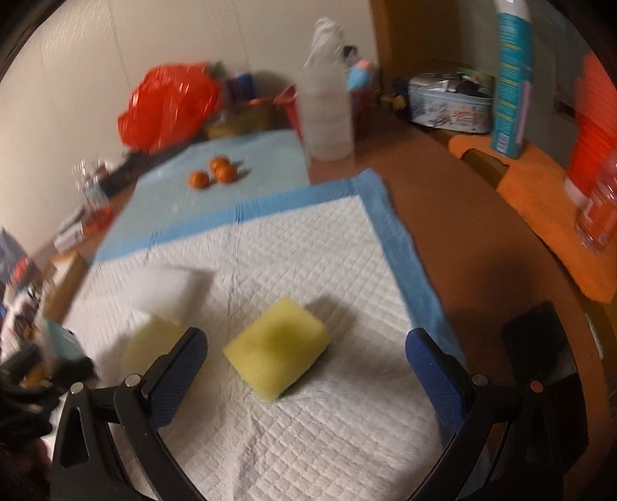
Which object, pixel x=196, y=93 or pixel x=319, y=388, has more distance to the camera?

pixel x=196, y=93

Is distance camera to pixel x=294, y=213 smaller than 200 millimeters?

No.

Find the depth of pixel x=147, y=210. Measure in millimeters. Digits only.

347

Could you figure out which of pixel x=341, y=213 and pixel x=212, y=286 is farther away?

pixel x=341, y=213

